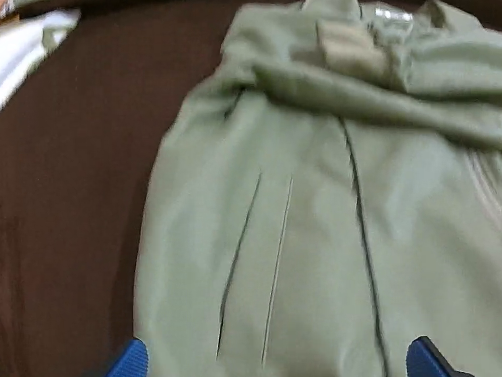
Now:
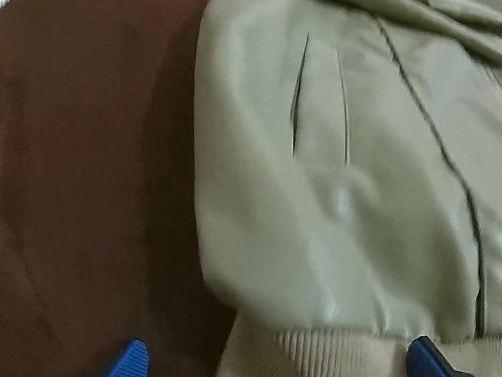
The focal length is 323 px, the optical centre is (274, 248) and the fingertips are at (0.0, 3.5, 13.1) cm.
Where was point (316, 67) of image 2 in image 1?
[256, 233]
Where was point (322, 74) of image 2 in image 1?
[259, 245]
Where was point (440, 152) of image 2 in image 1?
[373, 325]
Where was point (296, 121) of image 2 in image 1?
[226, 316]
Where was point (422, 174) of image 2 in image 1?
[339, 366]
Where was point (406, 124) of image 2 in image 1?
[341, 295]
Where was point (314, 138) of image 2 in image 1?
[236, 337]
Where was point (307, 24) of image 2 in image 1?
[262, 157]
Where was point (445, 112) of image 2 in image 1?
[401, 254]
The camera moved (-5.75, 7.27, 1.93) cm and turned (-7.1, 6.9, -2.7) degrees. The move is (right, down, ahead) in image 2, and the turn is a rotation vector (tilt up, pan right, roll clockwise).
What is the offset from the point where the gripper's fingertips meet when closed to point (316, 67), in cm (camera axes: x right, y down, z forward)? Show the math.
In image 1: (256, 233)
Lens distortion: too large to triangulate
Depth ≈ 16.5 cm
Right of the camera ≈ 2.4 cm
Down from the camera ≈ -10.5 cm
Offset = (right, down, depth) - fingertips = (2.4, -10.5, 16.5) - (0.0, 3.5, 13.1) = (2.4, -14.0, 3.4) cm
Would closing now pinch that exact spot? no
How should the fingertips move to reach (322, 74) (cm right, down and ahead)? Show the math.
In image 1: (259, 245)
Lens distortion: too large to triangulate
Depth ≈ 16.2 cm
Right of the camera ≈ 2.7 cm
Down from the camera ≈ -9.8 cm
Offset = (right, down, depth) - fingertips = (2.7, -9.8, 16.2) - (0.0, 3.5, 13.1) = (2.7, -13.3, 3.1) cm
Would closing now pinch that exact spot? no
